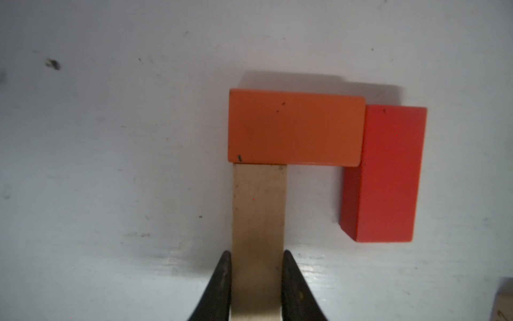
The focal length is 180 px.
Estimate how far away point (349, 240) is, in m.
0.10
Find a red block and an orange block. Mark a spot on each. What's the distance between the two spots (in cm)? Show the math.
Red block: at (384, 175), depth ~ 8.2 cm
Orange block: at (295, 127), depth ~ 7.8 cm
Difference in the image plane ~ 4.6 cm
Depth difference = 8.2 - 7.8 = 0.4 cm
Straight-line distance = sqrt(difference in the image plane**2 + depth difference**2) = sqrt(4.6**2 + 0.4**2) = 4.6 cm
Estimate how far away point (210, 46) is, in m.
0.09
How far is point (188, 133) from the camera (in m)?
0.09
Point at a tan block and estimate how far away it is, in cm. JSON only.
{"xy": [259, 211], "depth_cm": 8.2}
